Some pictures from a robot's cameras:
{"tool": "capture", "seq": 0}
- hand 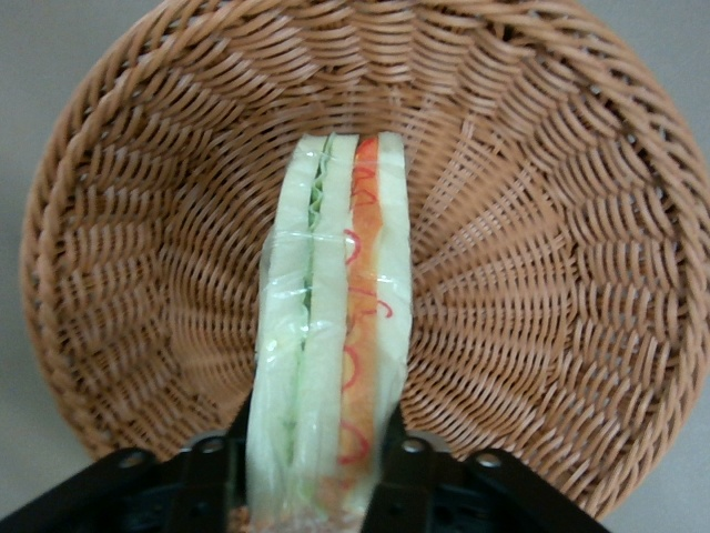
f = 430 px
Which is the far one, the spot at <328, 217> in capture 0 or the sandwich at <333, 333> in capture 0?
The spot at <328, 217> in capture 0
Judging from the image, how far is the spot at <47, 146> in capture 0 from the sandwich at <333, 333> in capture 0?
~0.134 m
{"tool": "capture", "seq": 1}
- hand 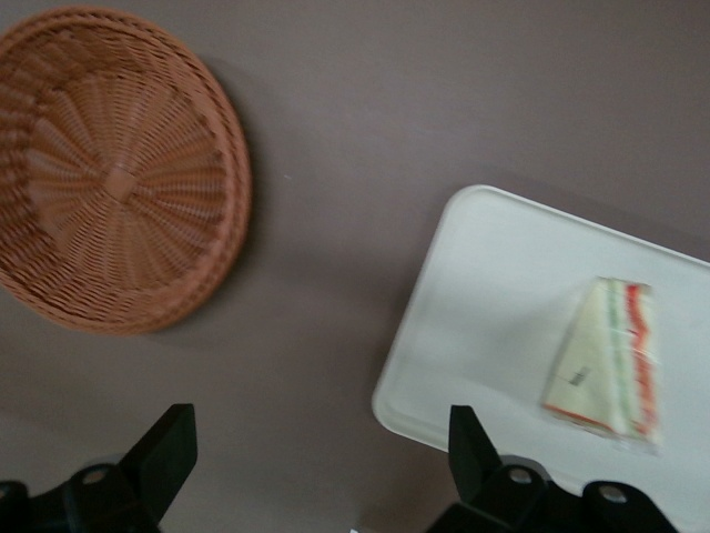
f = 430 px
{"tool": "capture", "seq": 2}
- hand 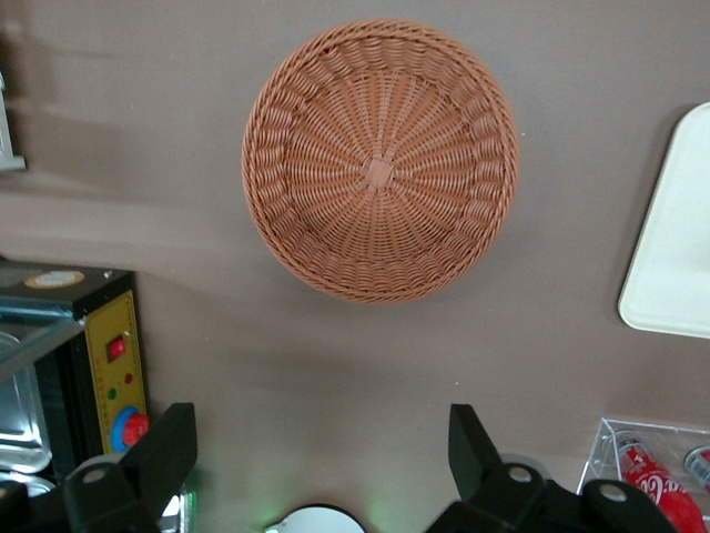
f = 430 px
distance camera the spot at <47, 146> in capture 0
~0.164 m
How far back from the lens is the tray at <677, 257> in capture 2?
~0.506 m
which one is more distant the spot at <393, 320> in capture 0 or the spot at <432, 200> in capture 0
The spot at <432, 200> in capture 0
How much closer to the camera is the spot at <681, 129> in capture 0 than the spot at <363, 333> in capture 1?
0.289 m
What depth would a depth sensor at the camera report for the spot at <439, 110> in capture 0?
~0.195 m
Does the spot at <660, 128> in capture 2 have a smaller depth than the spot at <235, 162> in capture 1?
No
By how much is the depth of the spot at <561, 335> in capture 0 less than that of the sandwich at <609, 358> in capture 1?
0.192 m
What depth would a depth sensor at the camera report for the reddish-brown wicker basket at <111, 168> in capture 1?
~0.431 m
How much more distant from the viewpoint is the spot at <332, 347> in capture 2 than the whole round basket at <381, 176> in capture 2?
~0.087 m
